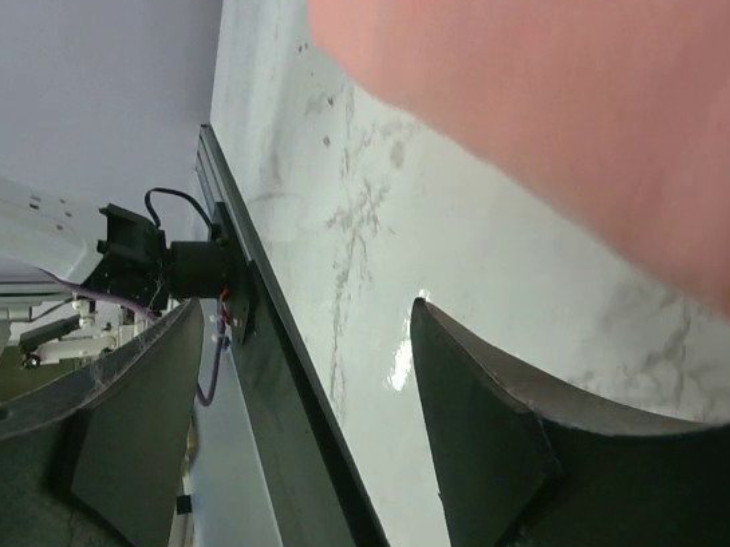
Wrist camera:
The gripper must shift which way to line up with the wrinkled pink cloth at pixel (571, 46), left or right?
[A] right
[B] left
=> A
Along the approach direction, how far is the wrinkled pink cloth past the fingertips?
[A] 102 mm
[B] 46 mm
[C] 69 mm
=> C
